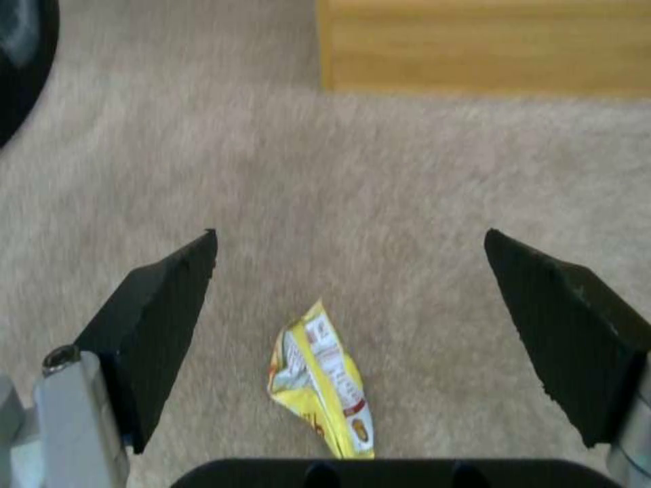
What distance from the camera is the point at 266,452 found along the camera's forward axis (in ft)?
0.853

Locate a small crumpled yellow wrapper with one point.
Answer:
(326, 387)

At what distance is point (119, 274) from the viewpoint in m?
0.348

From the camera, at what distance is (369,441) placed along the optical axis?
0.249 metres

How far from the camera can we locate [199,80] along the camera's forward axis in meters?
0.496

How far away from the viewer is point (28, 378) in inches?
11.90

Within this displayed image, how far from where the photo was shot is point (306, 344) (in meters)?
0.264

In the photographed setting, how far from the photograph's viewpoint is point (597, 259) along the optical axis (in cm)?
31.0

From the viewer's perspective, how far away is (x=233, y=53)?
52.2 cm
